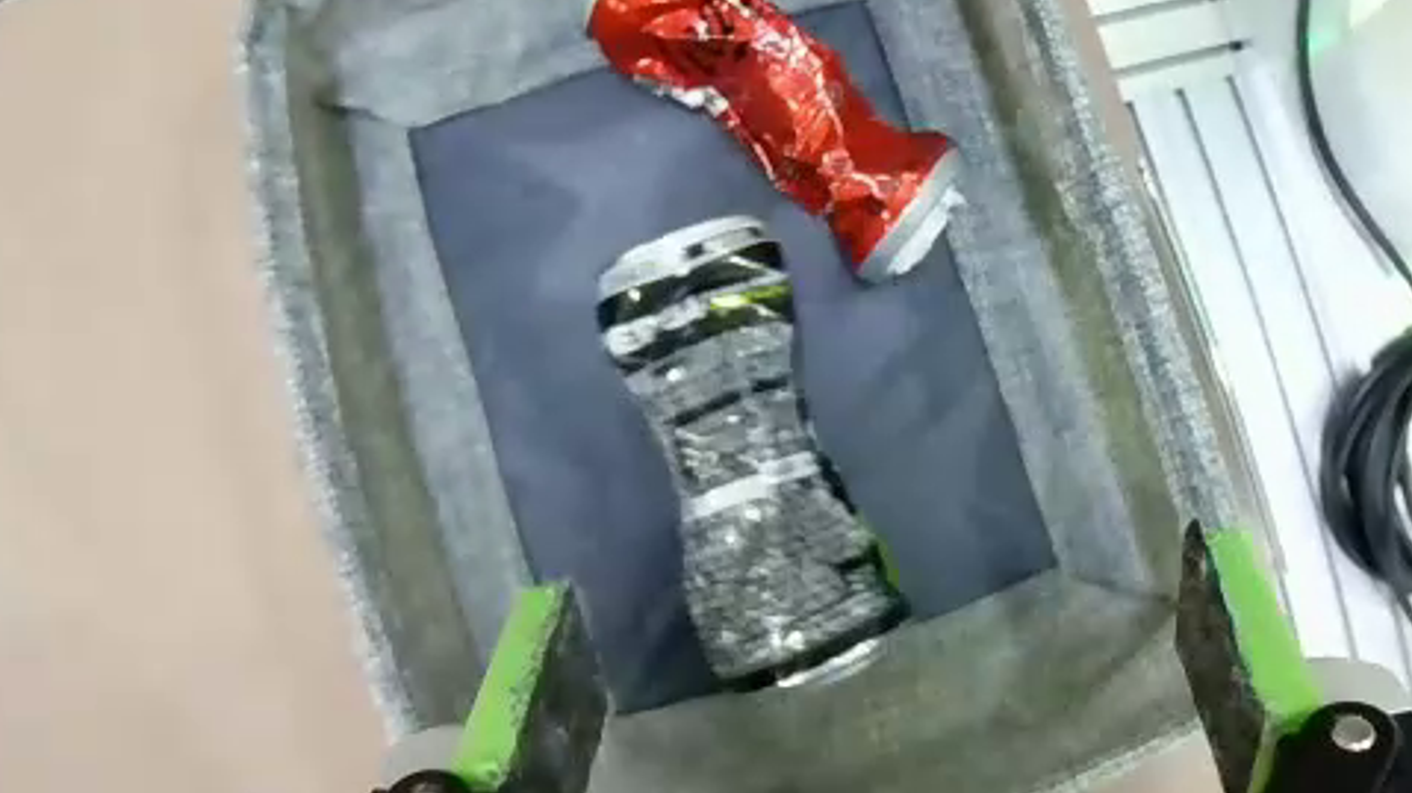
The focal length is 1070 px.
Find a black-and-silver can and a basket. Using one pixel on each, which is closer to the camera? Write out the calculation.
Black-and-silver can: at (741, 449), depth ≈ 29.0 cm
Basket: at (305, 346), depth ≈ 25.3 cm
Comparison: 25.3 < 29.0
Closer to the camera: basket
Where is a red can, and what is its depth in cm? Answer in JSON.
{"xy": [767, 86], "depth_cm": 30.6}
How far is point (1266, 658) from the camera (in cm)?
10.7
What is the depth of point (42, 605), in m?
0.302
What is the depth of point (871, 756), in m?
0.311
